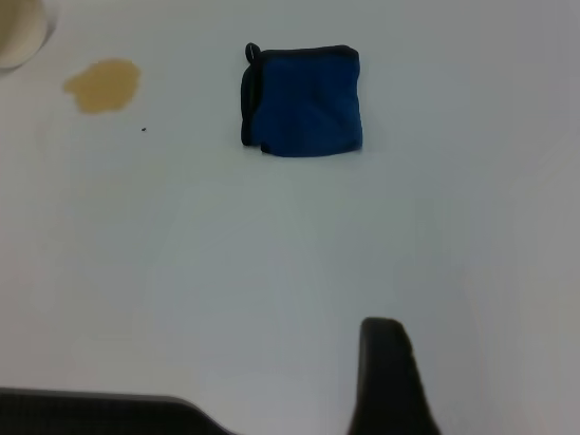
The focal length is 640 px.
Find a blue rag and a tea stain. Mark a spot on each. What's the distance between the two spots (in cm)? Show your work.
Blue rag: pixel (301, 100), depth ~ 59.4 cm
Tea stain: pixel (103, 84), depth ~ 64.1 cm
Difference across the image ~ 19.6 cm
Depth difference = 64.1 - 59.4 = 4.7 cm
Total distance = sqrt(difference across the image**2 + depth difference**2) = sqrt(19.6**2 + 4.7**2) = 20.2 cm
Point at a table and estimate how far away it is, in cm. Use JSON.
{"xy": [246, 266], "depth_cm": 52.7}
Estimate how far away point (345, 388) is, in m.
0.470
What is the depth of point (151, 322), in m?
0.508
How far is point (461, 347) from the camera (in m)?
0.479
